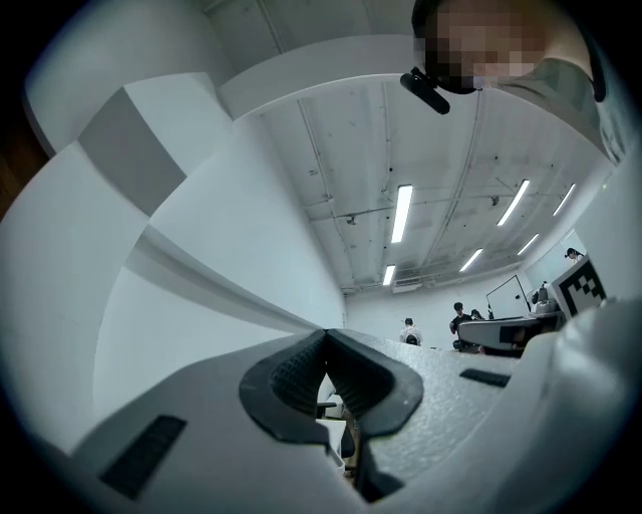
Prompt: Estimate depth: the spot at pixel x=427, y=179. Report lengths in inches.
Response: That's 88.5 in.

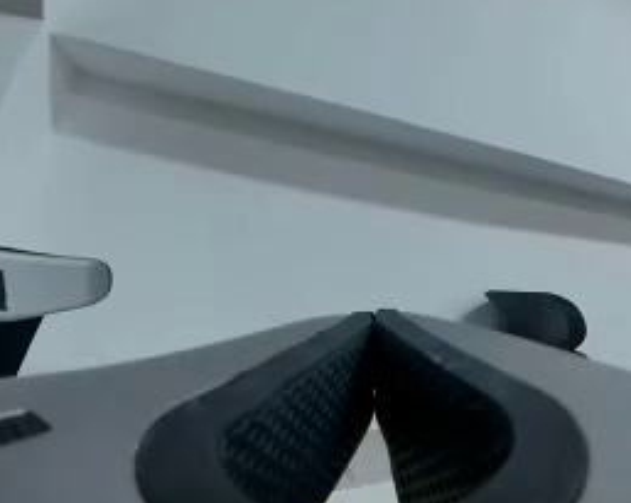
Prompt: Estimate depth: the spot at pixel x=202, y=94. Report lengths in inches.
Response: That's 29.5 in.

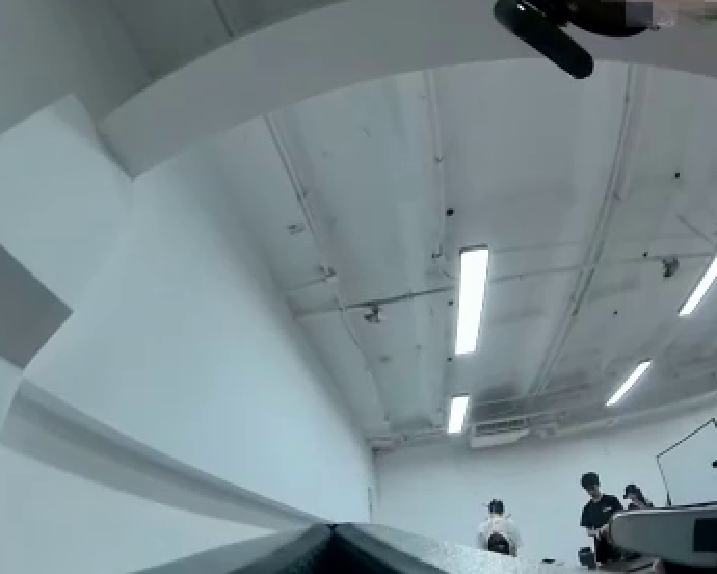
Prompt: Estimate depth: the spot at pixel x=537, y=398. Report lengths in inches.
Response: That's 196.5 in.

